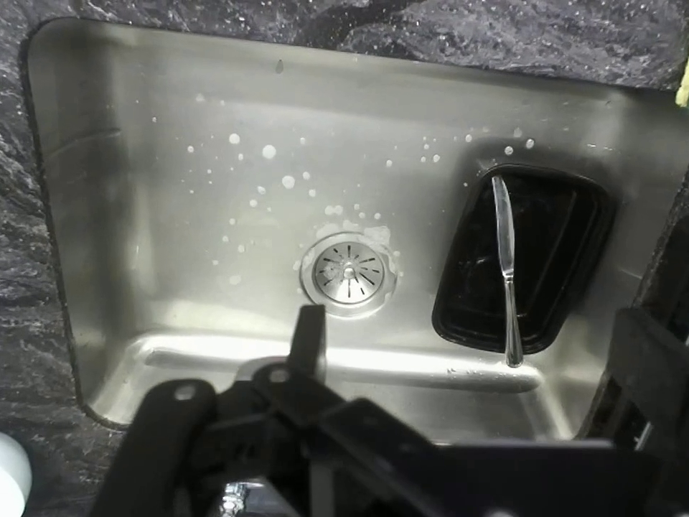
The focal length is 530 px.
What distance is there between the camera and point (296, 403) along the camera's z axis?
0.10m

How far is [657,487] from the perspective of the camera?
74 millimetres

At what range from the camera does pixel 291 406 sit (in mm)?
105

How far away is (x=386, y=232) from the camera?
2.006 feet

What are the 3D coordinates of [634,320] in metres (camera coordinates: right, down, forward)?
(0.083, 0.018, 0.146)

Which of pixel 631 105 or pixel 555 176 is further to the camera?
pixel 555 176

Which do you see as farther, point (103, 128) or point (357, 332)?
point (357, 332)

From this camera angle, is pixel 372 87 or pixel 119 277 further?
pixel 119 277

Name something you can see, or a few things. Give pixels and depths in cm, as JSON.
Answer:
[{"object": "drain", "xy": [349, 273], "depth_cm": 63.8}, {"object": "steel sink", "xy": [203, 236], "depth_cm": 62.2}]

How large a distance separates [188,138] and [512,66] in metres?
0.35

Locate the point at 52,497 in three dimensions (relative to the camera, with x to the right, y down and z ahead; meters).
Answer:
(-0.340, 0.279, 0.636)

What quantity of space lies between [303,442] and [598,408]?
1.754 ft

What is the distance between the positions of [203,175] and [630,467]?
1.818 feet

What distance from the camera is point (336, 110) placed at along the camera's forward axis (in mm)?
548

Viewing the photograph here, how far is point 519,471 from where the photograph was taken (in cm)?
8.7

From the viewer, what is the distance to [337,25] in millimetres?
370

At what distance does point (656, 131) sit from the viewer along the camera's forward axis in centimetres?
45.9

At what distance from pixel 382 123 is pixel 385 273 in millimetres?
180
